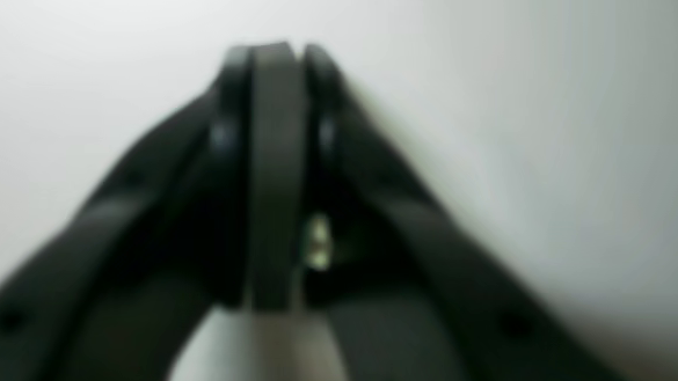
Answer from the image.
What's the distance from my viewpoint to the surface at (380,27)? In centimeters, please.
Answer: 11.4
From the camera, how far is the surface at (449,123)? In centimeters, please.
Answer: 11.6
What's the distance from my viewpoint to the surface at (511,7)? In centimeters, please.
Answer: 11.3
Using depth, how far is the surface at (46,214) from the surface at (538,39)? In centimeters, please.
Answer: 9.7
